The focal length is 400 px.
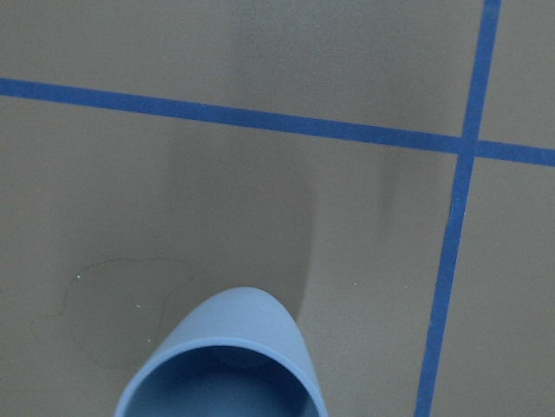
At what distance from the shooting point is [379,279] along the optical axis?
248 mm

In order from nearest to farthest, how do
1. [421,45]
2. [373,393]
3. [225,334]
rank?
[225,334]
[421,45]
[373,393]

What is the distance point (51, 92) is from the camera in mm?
237

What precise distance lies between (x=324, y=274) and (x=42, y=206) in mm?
178

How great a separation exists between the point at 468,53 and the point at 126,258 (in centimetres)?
24.0

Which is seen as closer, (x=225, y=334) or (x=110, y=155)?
(x=225, y=334)

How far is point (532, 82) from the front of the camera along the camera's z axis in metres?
0.237

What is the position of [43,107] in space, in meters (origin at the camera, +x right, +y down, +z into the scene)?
(-0.140, -0.060, 0.238)

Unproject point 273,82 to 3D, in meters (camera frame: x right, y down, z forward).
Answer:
(-0.002, -0.073, 0.237)

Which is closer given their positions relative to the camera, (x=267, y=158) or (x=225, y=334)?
(x=225, y=334)

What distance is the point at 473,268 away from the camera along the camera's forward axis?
0.813 feet

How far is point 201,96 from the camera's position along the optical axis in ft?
0.780

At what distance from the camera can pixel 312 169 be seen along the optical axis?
0.242 metres

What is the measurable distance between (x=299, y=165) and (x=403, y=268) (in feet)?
0.297

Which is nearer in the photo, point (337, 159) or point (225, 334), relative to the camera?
point (225, 334)

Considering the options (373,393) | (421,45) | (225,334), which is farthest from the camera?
(373,393)

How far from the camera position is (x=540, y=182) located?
9.55 inches

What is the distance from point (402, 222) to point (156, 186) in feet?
0.498

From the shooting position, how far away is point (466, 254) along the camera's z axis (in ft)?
0.810

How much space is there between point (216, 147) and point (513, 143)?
0.587ft

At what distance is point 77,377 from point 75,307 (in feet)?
0.151

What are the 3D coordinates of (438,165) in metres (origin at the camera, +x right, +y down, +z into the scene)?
(0.097, -0.025, 0.242)

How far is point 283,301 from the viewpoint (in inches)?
9.84
